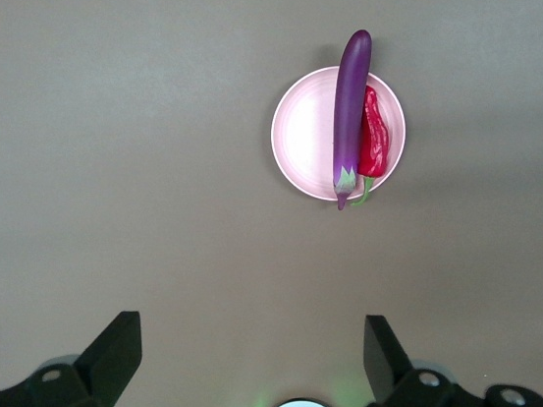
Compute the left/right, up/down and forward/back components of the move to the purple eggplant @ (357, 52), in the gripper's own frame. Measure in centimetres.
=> right by 11.4 cm, up by 21.4 cm and forward by 34.4 cm
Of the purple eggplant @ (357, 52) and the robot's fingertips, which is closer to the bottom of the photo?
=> the robot's fingertips
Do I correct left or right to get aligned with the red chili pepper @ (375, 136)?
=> right
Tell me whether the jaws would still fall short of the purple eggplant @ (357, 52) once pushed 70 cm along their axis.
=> no
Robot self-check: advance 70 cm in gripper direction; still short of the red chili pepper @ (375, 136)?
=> no
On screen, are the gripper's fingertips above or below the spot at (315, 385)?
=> above
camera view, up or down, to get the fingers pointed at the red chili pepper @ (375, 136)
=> up
